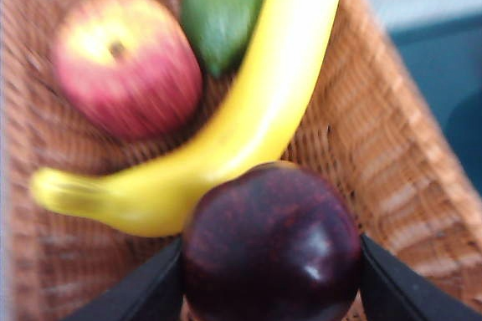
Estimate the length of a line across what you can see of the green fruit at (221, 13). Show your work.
Real size ~ 4.4 cm
Opposite edges: (182, 0), (254, 24)
Size in the image = sqrt((254 - 182)**2 + (24 - 0)**2) = 76 px
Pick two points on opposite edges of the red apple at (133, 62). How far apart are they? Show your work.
Real size ~ 6.3 cm
Opposite edges: (71, 100), (183, 33)
Size in the image = sqrt((183 - 71)**2 + (100 - 33)**2) = 131 px
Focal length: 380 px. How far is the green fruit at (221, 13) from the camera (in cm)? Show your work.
Depth = focal length * real size / size in the image = 380 * 4.4 / 76 = 22.0 cm
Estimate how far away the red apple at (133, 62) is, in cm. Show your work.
Depth = focal length * real size / size in the image = 380 * 6.3 / 131 = 18.3 cm
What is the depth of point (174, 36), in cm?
18.9
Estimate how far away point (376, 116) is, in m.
0.203
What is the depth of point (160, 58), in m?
0.183
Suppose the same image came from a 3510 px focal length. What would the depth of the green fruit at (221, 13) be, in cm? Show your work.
Depth = focal length * real size / size in the image = 3510 * 4.4 / 76 = 203.2 cm
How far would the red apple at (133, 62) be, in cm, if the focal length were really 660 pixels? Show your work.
Depth = focal length * real size / size in the image = 660 * 6.3 / 131 = 31.7 cm
